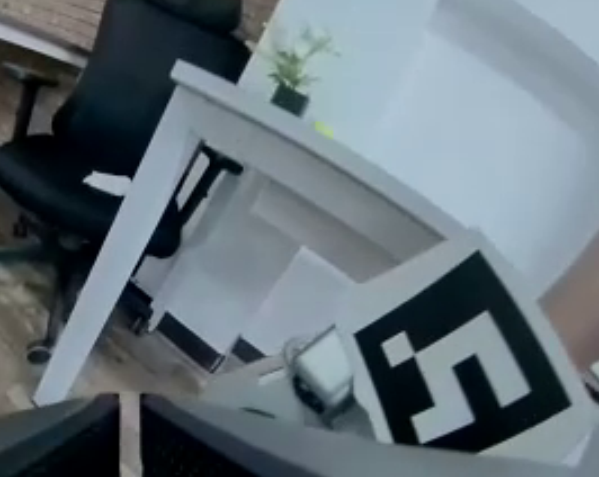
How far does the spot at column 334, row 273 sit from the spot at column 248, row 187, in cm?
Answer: Around 45.2cm, point to point.
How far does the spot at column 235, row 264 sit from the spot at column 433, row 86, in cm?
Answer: Around 85.1cm, point to point.
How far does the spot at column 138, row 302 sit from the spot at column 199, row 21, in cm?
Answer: Around 97.6cm, point to point.
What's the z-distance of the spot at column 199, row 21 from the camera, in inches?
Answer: About 39.6in.
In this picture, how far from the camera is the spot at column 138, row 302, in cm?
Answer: 101.0cm.
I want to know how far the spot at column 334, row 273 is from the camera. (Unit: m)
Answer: 1.248m from the camera.
